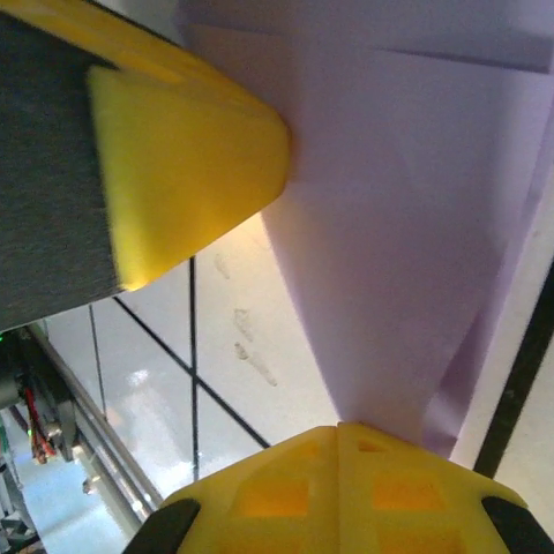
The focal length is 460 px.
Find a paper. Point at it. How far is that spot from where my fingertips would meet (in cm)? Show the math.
Where the fingertips would meet: at (336, 450), depth ≈ 9.3 cm
Paper: at (391, 224), depth ≈ 8.3 cm
Ahead = object depth - fingertip depth = 8.3 - 9.3 = -1.0 cm
Right of the fingertips ≈ 1.0 cm
Down from the fingertips ≈ -4.5 cm
Total distance = √(ahead² + right² + down²) = √((-1.0)² + 1.0² + (-4.5)²) = 4.7 cm
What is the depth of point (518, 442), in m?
0.076
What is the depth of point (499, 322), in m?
0.073
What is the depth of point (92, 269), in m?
0.074
